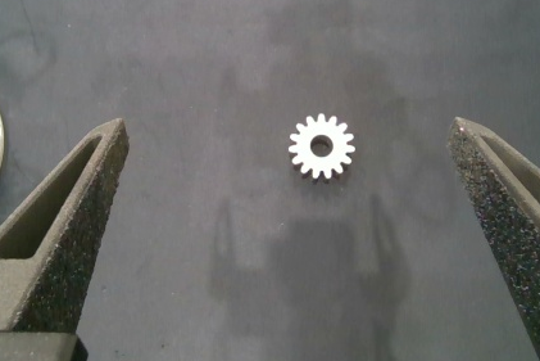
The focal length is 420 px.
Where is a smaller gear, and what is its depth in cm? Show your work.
Location: (322, 148)
Edges: (318, 178), (325, 117)
Span in pixels = sqrt((325 - 318)^2 + (178 - 117)^2) = 61 px
Physical span: about 4.0 cm
Distance from the camera = focal length * physical span / span in pixels = 420 * 4.0 / 61 = 27.5 cm
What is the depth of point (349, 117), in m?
0.295
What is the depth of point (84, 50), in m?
0.324
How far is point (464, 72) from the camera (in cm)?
29.1
